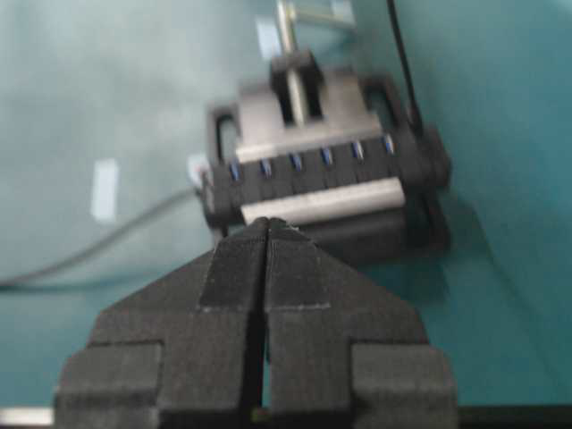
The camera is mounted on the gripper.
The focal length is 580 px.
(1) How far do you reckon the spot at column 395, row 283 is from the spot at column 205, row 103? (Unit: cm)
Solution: My estimate is 24.4 centimeters.
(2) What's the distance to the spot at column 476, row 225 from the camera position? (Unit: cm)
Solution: It's about 40.3 centimeters away.
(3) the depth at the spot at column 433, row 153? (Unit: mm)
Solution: Somewhere near 375 millimeters.
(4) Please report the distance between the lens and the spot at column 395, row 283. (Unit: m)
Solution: Close to 0.386 meters.
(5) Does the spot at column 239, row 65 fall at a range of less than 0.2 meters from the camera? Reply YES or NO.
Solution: NO
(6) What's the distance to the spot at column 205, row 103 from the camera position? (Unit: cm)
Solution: Roughly 51.7 centimeters from the viewpoint.
